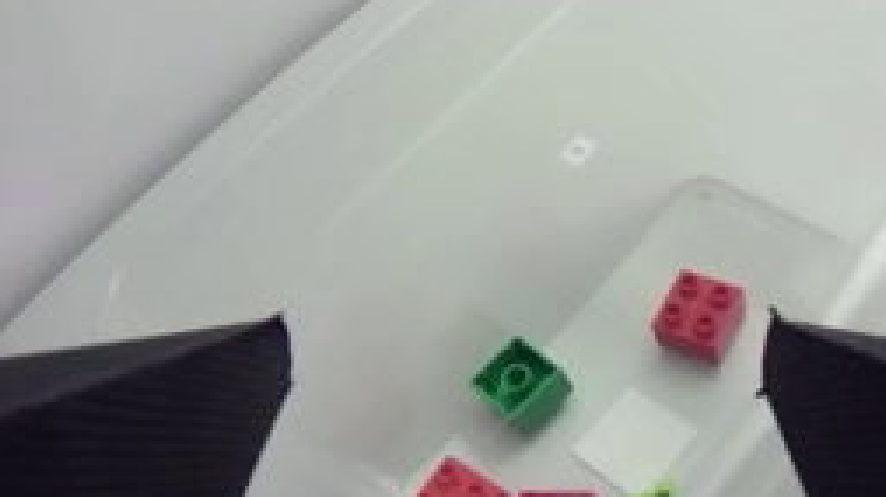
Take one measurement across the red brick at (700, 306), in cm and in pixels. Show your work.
Real size: about 3.9 cm
Edges: (683, 359), (711, 276)
Size in pixels = sqrt((711 - 683)^2 + (359 - 276)^2) = 88 px
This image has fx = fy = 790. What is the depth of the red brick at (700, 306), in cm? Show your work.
Distance = focal length * real size / size in pixels = 790 * 3.9 / 88 = 35.0 cm
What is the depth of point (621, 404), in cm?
33.6
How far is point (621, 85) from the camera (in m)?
0.350
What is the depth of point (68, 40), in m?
0.485
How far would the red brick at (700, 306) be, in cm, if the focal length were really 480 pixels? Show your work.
Distance = focal length * real size / size in pixels = 480 * 3.9 / 88 = 21.3 cm
